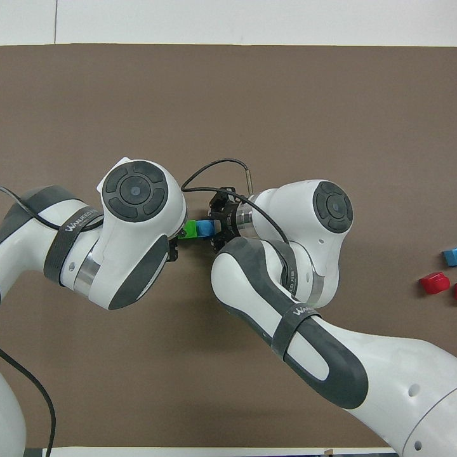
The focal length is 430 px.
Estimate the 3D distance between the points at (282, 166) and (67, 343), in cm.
54.3
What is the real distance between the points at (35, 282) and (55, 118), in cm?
33.0
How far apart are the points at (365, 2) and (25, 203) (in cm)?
80.6
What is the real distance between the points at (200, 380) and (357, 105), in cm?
62.7
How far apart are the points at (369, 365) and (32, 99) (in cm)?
81.7
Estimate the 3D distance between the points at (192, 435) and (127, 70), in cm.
73.1
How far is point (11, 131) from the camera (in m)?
0.88
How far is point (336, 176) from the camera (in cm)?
87.5
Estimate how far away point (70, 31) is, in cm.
90.7
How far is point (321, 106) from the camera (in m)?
0.89
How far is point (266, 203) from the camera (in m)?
0.62
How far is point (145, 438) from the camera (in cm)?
81.3
